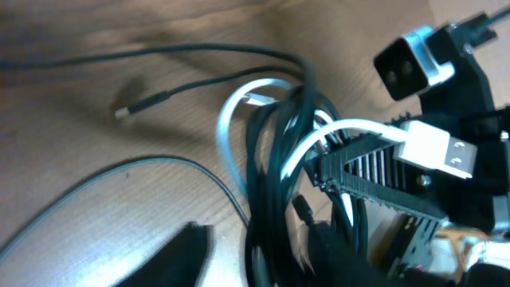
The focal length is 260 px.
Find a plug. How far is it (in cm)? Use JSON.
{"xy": [431, 151], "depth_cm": 14.5}
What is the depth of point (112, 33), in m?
0.220
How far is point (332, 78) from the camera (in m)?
0.379
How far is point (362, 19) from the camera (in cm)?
44.6
